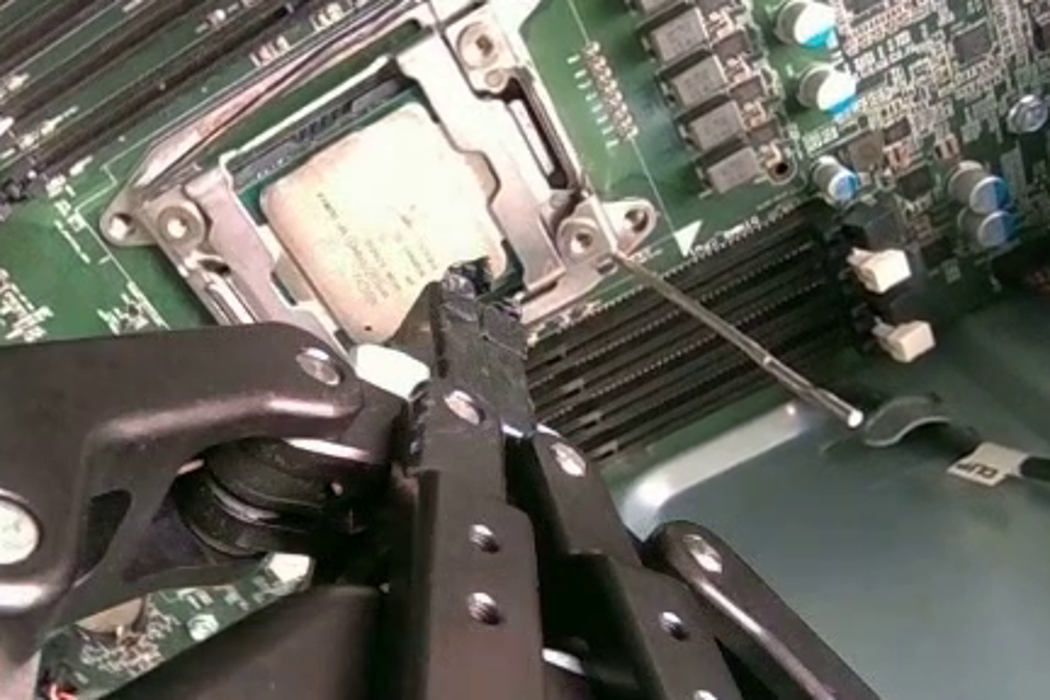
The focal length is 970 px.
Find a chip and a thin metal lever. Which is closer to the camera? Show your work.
Chip: at (373, 224), depth ≈ 19.7 cm
Thin metal lever: at (720, 326), depth ≈ 21.8 cm
Depths: 19.7 < 21.8
Closer to the camera: chip
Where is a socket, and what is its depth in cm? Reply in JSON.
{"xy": [178, 207], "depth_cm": 19.4}
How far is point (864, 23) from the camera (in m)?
0.190
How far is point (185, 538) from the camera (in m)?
0.112
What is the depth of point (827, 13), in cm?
18.0
